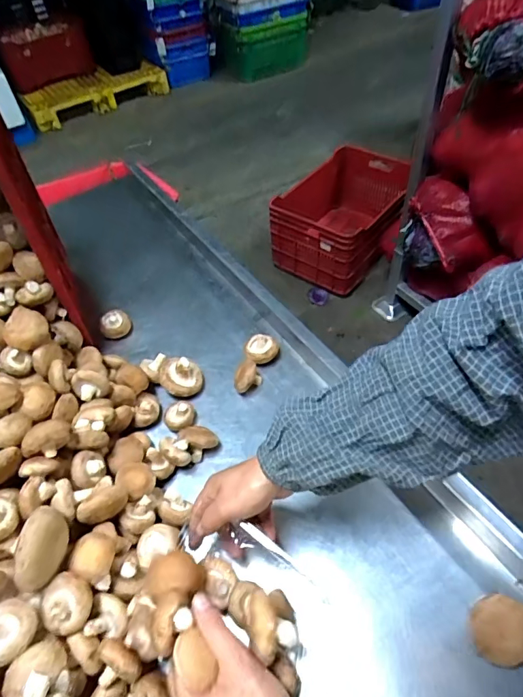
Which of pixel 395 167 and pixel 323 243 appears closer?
pixel 323 243

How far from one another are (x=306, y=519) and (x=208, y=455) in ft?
0.515

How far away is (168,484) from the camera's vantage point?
602mm

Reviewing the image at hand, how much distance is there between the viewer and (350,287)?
6.150 feet

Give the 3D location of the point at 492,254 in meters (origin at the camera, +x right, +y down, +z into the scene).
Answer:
(0.683, -0.277, 1.339)

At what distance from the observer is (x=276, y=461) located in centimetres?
42.4

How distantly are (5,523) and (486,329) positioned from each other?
470mm

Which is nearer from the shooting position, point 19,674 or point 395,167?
point 19,674

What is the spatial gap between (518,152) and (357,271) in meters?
0.769

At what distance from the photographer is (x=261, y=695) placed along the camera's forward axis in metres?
0.353

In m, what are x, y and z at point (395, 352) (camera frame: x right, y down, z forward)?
(0.116, 0.004, 0.390)

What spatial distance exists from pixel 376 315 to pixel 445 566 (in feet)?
4.696

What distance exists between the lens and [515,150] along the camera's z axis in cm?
110.7

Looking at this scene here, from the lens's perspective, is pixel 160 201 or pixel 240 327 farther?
pixel 160 201

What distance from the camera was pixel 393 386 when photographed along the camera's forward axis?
0.385m

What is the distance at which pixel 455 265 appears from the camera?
4.448 feet

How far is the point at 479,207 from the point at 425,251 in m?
0.227

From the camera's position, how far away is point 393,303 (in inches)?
71.92

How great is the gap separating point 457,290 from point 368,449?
131.2cm

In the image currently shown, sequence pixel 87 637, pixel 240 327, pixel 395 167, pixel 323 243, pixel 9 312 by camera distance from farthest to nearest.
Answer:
pixel 395 167 → pixel 323 243 → pixel 240 327 → pixel 9 312 → pixel 87 637

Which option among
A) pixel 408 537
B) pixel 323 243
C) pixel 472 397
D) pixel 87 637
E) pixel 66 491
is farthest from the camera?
pixel 323 243

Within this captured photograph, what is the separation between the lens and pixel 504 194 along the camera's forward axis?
1.175 metres

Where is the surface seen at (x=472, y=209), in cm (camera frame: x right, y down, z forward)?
(59.1, -39.0, 126.7)
